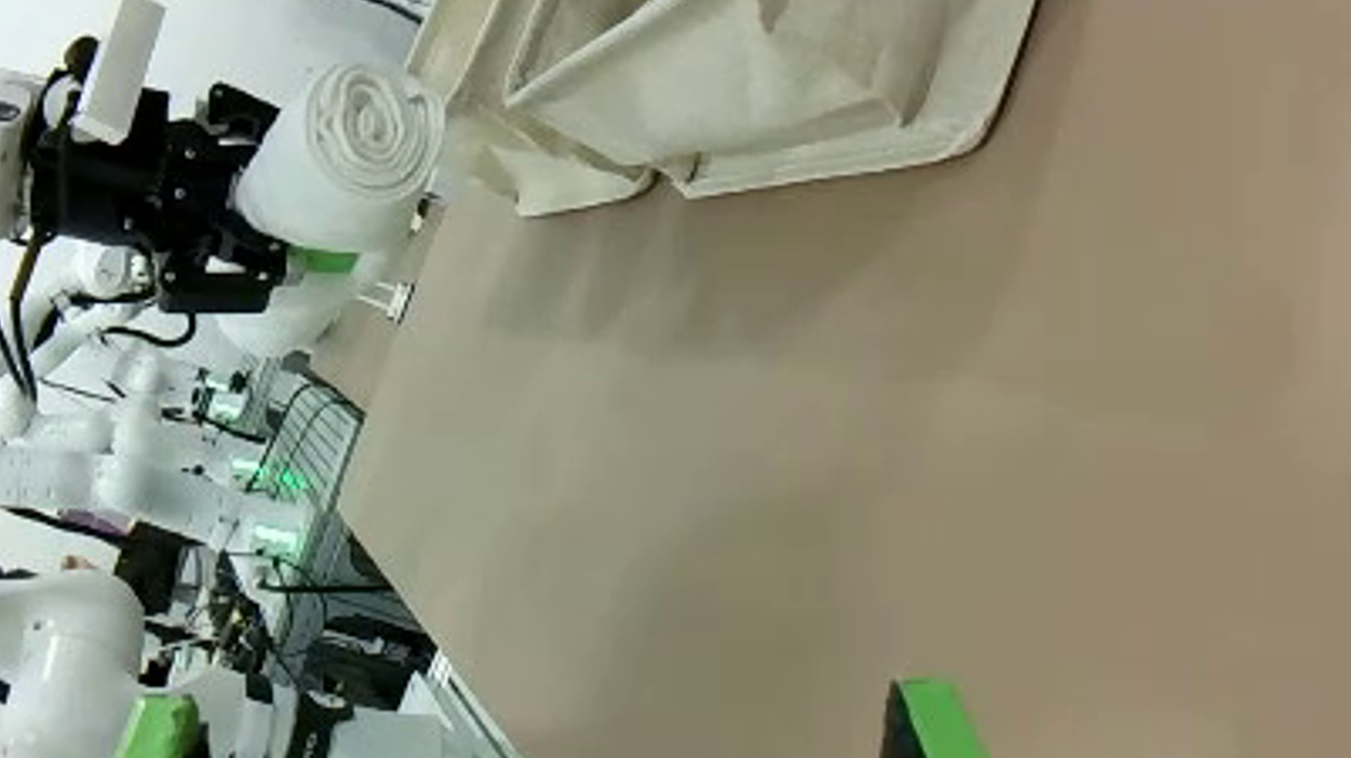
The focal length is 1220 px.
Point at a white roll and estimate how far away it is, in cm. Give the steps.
Position in the image: (338, 176)
Edge pixels: (304, 243), (386, 70)
Span in pixels = √((386 − 304)² + (243 − 70)²) = 191 px
Real span ≈ 9.5 cm
Distance = focal length × real span ÷ span in pixels = 1220 × 9.5 ÷ 191 = 60.7 cm
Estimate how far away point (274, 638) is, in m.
2.21
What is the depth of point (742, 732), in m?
0.45
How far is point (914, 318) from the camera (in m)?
0.44
